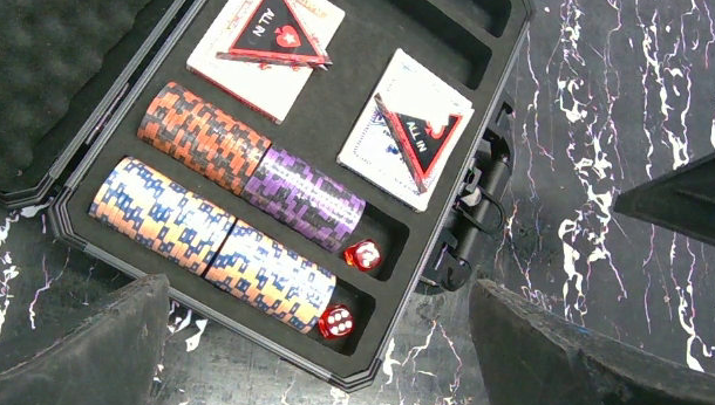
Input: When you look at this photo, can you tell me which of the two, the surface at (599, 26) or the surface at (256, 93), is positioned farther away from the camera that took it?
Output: The surface at (599, 26)
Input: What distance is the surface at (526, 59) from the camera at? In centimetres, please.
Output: 47.1 centimetres
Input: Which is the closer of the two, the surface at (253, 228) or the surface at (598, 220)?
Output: The surface at (253, 228)
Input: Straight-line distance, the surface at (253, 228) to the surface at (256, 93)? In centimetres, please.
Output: 8.3 centimetres
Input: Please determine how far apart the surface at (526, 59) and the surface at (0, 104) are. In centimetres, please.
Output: 40.9 centimetres
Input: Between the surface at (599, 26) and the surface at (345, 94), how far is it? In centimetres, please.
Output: 31.9 centimetres
